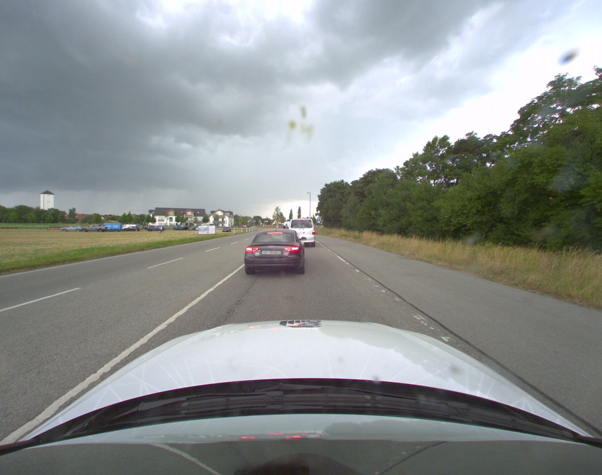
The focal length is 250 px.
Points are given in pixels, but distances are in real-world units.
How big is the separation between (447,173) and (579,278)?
27.2 metres

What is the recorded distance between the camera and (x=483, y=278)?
7.80 m

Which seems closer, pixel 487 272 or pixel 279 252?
pixel 279 252

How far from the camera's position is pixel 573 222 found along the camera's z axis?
11.0 meters

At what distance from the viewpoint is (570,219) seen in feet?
36.7

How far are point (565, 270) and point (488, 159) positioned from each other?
2943cm

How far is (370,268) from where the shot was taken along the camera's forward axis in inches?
353

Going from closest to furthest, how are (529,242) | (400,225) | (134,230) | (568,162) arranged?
(568,162) → (529,242) → (400,225) → (134,230)

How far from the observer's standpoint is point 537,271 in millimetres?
7437

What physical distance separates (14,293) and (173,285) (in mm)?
3545

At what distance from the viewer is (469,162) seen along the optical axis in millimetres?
29823

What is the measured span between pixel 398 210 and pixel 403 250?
1238 centimetres

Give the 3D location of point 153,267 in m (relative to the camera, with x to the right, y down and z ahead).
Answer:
(-5.52, 1.11, 9.51)

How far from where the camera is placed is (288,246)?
7180 mm

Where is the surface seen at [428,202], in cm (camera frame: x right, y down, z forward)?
(1092, -297, 2184)

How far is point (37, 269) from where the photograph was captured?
9.39 meters

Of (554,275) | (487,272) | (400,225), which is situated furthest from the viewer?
(400,225)

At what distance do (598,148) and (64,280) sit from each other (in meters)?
20.8

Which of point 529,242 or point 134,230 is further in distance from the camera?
point 134,230

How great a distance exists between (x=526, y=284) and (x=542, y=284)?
0.40 metres

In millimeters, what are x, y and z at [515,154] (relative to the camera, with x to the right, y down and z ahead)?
(10357, -3976, 12282)

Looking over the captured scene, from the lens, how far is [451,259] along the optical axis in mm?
11010

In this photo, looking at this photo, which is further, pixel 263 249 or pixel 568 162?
pixel 568 162
